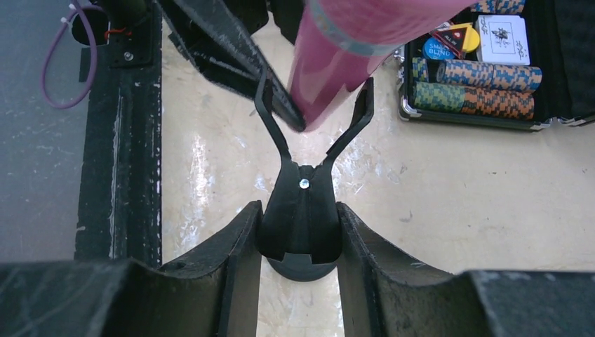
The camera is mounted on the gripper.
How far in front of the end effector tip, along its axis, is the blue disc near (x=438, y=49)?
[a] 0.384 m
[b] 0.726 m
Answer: a
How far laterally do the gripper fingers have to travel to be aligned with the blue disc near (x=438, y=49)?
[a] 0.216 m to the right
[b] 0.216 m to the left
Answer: a
